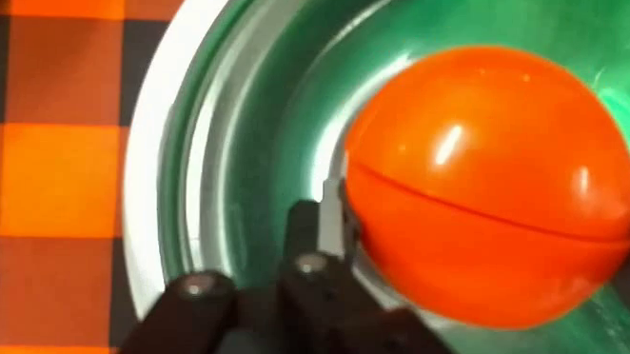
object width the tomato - 5.9 cm
